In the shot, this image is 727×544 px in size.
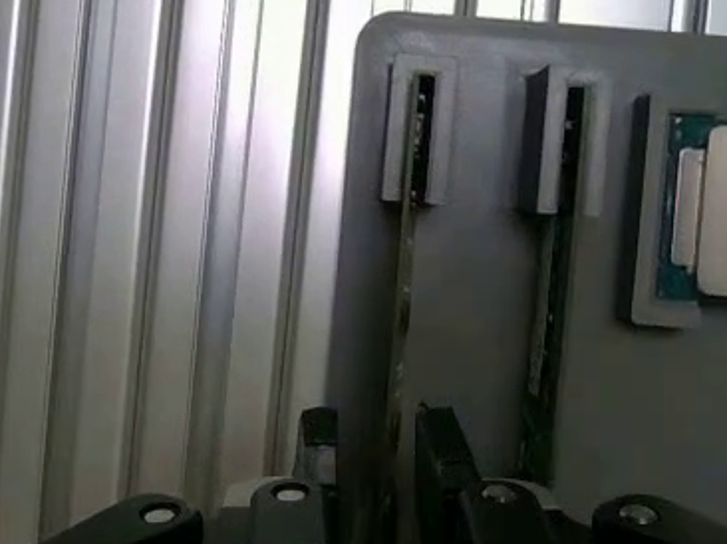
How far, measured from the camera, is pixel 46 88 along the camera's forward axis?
0.21 metres

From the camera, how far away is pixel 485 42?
7.95 inches

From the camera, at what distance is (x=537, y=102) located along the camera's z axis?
19.2 centimetres

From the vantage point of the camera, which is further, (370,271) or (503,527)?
(370,271)

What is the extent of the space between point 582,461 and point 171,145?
138 mm

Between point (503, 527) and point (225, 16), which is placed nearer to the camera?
point (503, 527)

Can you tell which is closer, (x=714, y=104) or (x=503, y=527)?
(x=503, y=527)

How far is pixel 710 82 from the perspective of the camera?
0.666 feet

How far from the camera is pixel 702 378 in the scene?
212 millimetres

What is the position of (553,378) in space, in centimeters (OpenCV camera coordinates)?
(4.5, 2.5, 19.4)

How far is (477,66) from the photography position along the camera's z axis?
0.664 ft

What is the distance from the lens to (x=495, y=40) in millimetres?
202

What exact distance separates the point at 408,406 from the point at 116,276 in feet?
0.28

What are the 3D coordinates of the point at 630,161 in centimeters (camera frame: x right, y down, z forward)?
(6.9, -2.9, 20.4)

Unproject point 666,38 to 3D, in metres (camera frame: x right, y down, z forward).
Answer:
(0.079, -0.061, 0.203)

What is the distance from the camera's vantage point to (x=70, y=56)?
0.21 metres

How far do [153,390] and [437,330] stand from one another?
0.262 ft

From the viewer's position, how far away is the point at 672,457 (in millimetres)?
214

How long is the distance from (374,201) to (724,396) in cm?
10.4

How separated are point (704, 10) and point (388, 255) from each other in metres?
0.11

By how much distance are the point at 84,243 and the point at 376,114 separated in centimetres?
8.9
